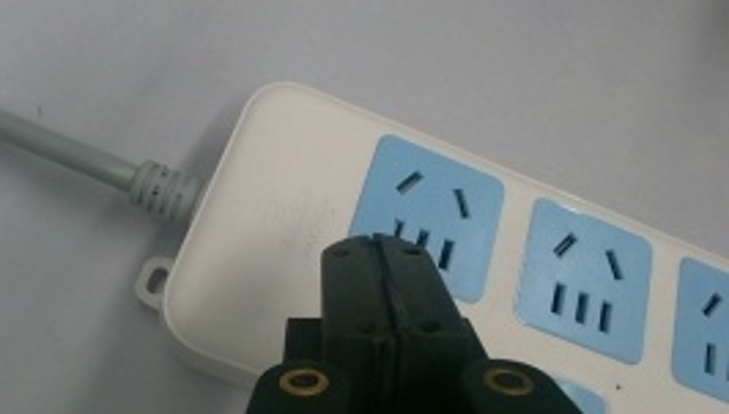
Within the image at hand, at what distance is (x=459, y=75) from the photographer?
200mm

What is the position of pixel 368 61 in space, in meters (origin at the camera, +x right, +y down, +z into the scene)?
(0.001, -0.046, 0.193)

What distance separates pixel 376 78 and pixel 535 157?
0.186 feet

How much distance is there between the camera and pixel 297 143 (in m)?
0.141

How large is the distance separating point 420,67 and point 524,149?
4.3cm

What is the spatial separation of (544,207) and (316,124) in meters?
0.060

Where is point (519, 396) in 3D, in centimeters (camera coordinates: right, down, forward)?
(1.8, 2.2, 6.9)

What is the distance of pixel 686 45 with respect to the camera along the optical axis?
23.5 cm

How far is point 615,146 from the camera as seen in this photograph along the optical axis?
0.206 m

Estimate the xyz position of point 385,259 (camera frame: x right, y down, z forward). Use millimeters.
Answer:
(3, 9, 99)

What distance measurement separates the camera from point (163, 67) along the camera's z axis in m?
0.172

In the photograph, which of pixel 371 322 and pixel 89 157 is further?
pixel 89 157

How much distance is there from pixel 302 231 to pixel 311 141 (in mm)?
23

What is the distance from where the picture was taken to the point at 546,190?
154 millimetres

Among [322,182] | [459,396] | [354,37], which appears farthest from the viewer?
[354,37]

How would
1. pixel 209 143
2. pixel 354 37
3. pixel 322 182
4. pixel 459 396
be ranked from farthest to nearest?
pixel 354 37 → pixel 209 143 → pixel 322 182 → pixel 459 396

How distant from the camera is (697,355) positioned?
14.7 cm

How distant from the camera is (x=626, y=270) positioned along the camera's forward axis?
151 mm

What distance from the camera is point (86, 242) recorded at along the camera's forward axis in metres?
0.146

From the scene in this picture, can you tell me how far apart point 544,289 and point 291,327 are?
7.5 centimetres

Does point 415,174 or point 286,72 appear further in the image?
point 286,72

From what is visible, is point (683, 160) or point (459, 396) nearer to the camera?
point (459, 396)

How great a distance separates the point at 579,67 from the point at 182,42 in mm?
135
